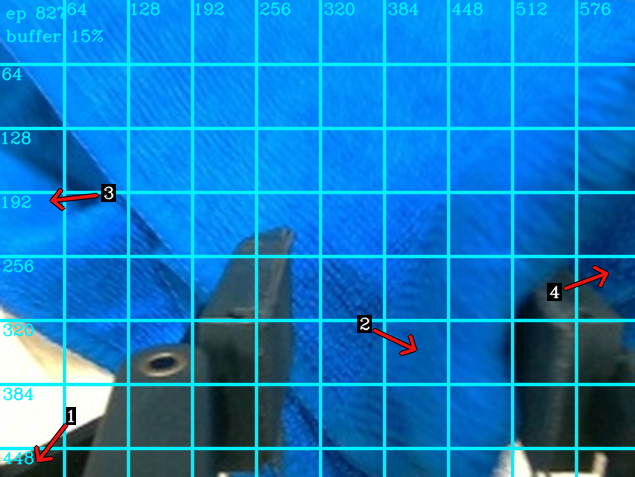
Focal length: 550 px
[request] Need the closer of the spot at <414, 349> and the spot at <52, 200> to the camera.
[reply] spot at <414, 349>
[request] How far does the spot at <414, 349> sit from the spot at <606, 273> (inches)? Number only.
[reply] 1.6
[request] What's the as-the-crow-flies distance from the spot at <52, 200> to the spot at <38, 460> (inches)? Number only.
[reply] 3.6
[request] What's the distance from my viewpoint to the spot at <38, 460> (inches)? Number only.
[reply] 2.4
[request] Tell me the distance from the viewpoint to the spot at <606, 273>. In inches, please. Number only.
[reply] 3.9
